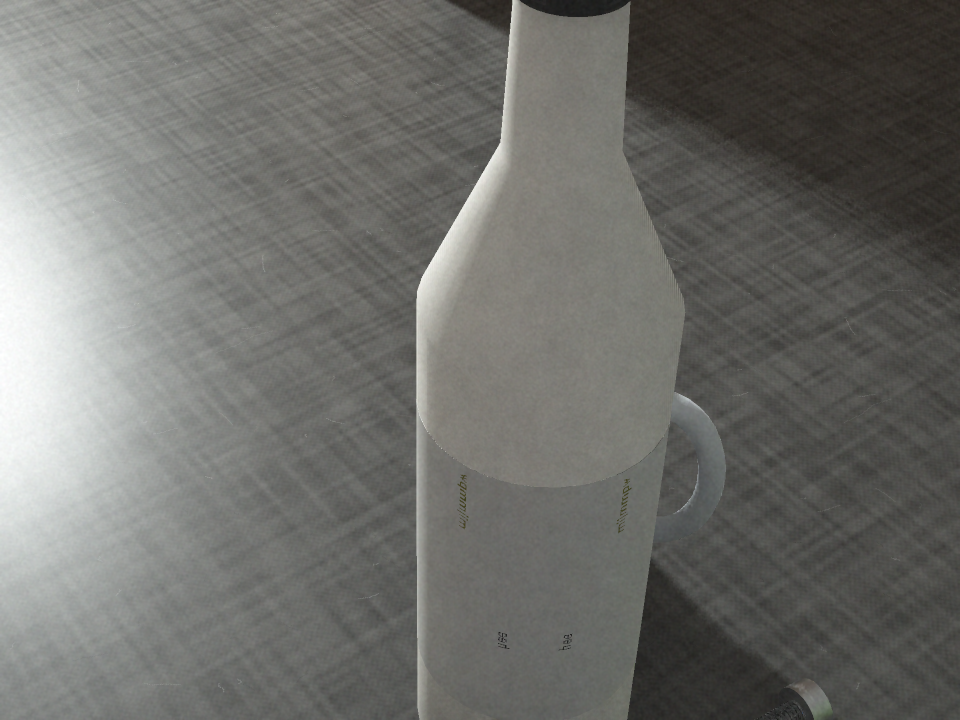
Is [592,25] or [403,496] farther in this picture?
[403,496]

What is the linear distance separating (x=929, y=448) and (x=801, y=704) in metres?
0.167

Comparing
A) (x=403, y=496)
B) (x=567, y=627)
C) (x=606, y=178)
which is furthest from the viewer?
(x=403, y=496)

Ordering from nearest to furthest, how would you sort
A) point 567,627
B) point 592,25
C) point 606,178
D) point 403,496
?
point 592,25 < point 606,178 < point 567,627 < point 403,496

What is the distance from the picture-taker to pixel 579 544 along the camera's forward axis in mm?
456

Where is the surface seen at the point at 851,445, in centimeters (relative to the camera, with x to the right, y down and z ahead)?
(15.9, 3.7, 67.1)

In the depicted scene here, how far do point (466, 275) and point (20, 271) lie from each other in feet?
1.293

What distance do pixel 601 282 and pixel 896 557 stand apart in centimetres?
27.2

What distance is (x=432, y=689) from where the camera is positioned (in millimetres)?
529

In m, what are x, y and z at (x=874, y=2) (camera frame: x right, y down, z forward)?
(0.244, -0.221, 0.968)

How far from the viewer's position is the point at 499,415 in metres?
0.425

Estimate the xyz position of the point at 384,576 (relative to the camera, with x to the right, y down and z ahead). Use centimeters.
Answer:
(-3.7, 8.4, 60.9)

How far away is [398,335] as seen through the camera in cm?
71.8

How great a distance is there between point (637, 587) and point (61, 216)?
41.2cm

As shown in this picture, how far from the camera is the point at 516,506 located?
445mm

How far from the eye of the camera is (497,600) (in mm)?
474

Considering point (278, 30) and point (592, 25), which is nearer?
point (592, 25)

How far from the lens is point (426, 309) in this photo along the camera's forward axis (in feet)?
1.421

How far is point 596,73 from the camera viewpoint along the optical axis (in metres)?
0.380

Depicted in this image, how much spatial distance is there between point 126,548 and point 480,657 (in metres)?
0.186

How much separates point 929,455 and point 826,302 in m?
0.106

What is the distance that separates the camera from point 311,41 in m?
0.916

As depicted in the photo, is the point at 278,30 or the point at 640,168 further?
the point at 278,30
